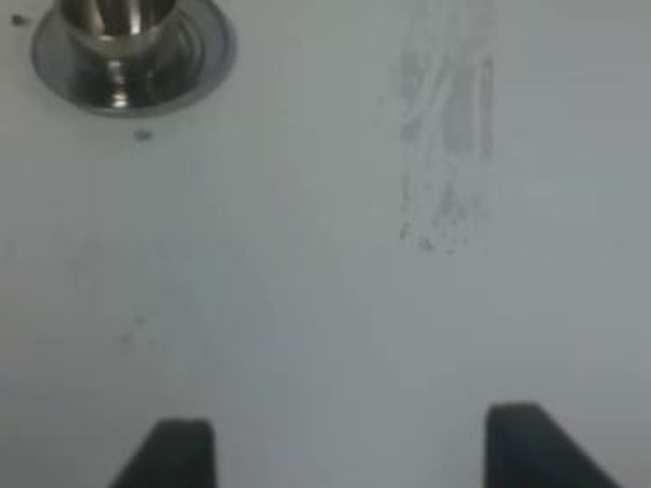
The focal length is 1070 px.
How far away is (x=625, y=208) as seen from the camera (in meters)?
0.470

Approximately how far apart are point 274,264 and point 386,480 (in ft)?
0.343

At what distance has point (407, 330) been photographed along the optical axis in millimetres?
431

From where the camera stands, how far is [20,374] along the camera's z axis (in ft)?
1.364

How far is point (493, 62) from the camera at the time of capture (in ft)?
1.718

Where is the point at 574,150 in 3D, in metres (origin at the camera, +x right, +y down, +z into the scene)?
(0.114, -0.043, 0.490)

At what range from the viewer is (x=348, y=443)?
40.1cm

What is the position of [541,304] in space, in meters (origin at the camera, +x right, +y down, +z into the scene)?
(0.088, 0.025, 0.439)

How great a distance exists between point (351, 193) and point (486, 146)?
0.226 ft

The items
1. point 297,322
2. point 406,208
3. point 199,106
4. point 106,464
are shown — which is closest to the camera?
point 106,464

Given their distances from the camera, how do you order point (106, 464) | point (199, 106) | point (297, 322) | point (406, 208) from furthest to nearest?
point (199, 106)
point (406, 208)
point (297, 322)
point (106, 464)

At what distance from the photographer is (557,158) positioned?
48.7 cm

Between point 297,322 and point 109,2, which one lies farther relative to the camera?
point 109,2

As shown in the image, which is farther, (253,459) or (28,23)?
(28,23)

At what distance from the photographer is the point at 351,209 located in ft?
1.531

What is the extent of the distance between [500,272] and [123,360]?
0.158 m

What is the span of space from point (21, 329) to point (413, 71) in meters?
0.222

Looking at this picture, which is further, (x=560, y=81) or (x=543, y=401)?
(x=560, y=81)

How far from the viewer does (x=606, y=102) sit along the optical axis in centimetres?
50.8

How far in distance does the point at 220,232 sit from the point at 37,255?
7.7 cm

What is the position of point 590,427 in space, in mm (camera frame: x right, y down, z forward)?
(99, 68, 407)

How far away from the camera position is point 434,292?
1.450 feet

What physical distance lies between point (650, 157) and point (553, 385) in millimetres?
132
